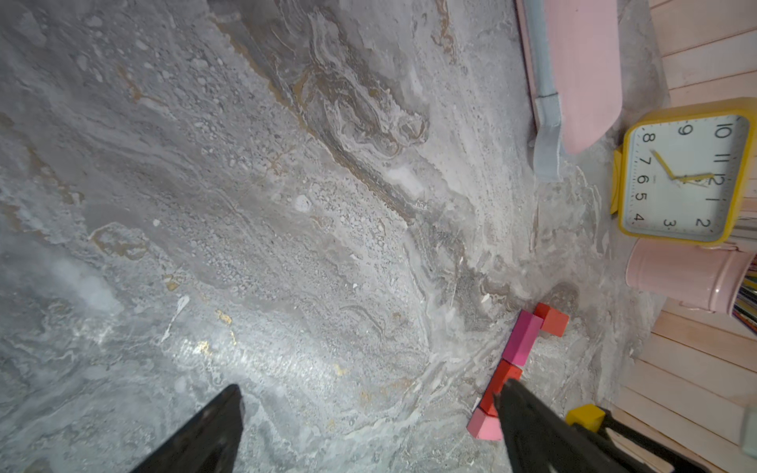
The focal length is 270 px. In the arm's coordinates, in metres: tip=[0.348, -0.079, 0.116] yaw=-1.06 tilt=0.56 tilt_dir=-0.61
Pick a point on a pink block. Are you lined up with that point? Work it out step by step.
Pink block: pixel (526, 327)
Where the gripper would land: (299, 288)
Error right in the picture: about 0.253 m
Error up in the picture: about -0.093 m
Picture right, in the arm's axes = (cos(yaw), sin(yaw)) = (cos(-1.06), sin(-1.06)) = (0.489, -0.872)
Picture up, in the arm's axes = (-sin(yaw), cos(yaw)) = (0.872, 0.489)
Move = error right * picture right + error up * picture up = 0.253 * (0.489, -0.872) + (-0.093) * (0.872, 0.489) = (0.043, -0.266) m
Target = tip + move = (0.348, -0.079) + (0.043, -0.266) = (0.391, -0.345) m
Length of the move = sqrt(0.043^2 + (-0.266)^2) = 0.269 m
Lined up (within 0.02 m)? 0.269 >= 0.02, so no
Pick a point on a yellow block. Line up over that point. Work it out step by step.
Yellow block: pixel (587, 416)
Where the gripper would land: (299, 288)
Error right in the picture: about 0.239 m
Error up in the picture: about -0.140 m
Picture right, in the arm's axes = (cos(yaw), sin(yaw)) = (cos(-1.06), sin(-1.06)) = (0.489, -0.872)
Picture up, in the arm's axes = (-sin(yaw), cos(yaw)) = (0.872, 0.489)
Move = error right * picture right + error up * picture up = 0.239 * (0.489, -0.872) + (-0.140) * (0.872, 0.489) = (-0.005, -0.277) m
Target = tip + move = (0.348, -0.079) + (-0.005, -0.277) = (0.343, -0.356) m
Length of the move = sqrt((-0.005)^2 + (-0.277)^2) = 0.277 m
Already lined up (within 0.02 m)? 0.277 >= 0.02, so no
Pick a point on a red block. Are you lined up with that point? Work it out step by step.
Red block: pixel (556, 319)
Where the gripper would land: (299, 288)
Error right in the picture: about 0.313 m
Error up in the picture: about -0.100 m
Picture right, in the arm's axes = (cos(yaw), sin(yaw)) = (cos(-1.06), sin(-1.06)) = (0.489, -0.872)
Picture up, in the arm's axes = (-sin(yaw), cos(yaw)) = (0.872, 0.489)
Move = error right * picture right + error up * picture up = 0.313 * (0.489, -0.872) + (-0.100) * (0.872, 0.489) = (0.066, -0.322) m
Target = tip + move = (0.348, -0.079) + (0.066, -0.322) = (0.414, -0.401) m
Length of the move = sqrt(0.066^2 + (-0.322)^2) = 0.329 m
Lined up (within 0.02 m)? 0.329 >= 0.02, so no
